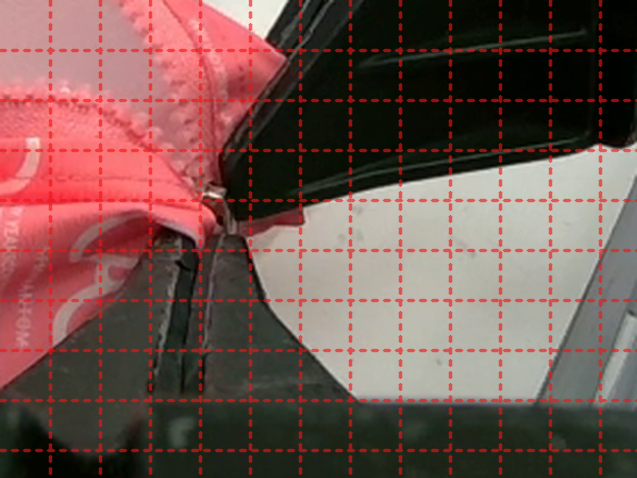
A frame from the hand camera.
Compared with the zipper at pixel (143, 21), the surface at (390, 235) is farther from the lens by 260 mm.
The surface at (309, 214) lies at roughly 412 mm from the camera.
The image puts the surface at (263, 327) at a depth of 103 mm.
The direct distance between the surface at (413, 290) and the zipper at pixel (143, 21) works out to 262 mm.
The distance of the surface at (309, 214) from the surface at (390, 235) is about 38 mm.
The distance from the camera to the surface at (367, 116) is 177 mm.
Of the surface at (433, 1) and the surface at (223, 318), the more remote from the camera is the surface at (433, 1).
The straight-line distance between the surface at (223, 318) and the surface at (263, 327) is 5 mm.
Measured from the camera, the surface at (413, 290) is 404 mm away.
